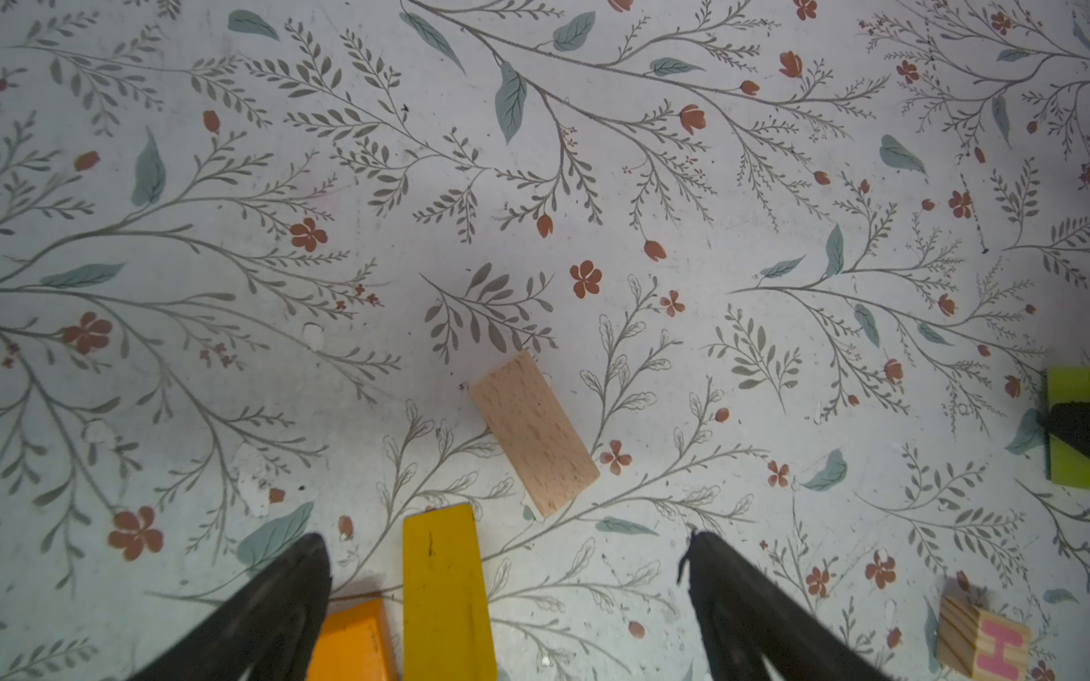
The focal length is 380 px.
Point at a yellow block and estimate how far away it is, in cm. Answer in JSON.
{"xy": [448, 627], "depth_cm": 13.1}
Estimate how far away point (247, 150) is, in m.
0.17
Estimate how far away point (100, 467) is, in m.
0.15
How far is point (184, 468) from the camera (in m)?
0.15
